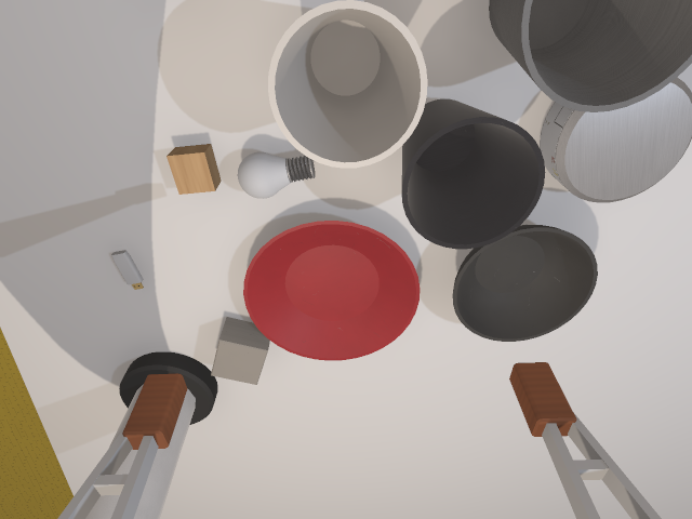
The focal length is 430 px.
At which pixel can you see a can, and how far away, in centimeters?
(617,145), 27.1 centimeters

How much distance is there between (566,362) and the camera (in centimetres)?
42.7

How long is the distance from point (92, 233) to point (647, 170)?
0.402 m

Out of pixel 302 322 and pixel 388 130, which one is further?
pixel 302 322

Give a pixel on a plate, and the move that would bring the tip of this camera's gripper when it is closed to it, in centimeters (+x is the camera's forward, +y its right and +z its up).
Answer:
(331,290), offset (24.7, -1.3, 0.7)

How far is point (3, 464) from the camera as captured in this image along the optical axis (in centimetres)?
191.5

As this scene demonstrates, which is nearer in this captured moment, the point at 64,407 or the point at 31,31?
the point at 31,31

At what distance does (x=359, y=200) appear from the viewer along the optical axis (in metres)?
0.328

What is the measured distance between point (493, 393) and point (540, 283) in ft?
0.482

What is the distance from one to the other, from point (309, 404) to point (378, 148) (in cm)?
32.6

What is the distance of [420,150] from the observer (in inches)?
8.56

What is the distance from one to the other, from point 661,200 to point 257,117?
0.309 meters

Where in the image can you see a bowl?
(524,283)

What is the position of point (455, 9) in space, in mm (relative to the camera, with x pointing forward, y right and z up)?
(260, 66, 151)

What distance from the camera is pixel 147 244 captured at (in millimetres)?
347

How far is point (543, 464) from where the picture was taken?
52.2 cm

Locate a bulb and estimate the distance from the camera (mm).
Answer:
[271,173], 287 mm

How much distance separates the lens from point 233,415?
1.525 ft

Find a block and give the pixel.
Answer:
(194, 169)

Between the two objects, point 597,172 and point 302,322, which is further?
point 302,322

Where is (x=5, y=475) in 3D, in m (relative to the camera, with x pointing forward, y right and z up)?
(1.961, -1.545, -0.980)

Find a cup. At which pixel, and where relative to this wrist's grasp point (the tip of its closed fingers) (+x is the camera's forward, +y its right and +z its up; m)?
[347,83], offset (0.156, 0.000, 0.147)

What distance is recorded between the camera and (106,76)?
278 millimetres
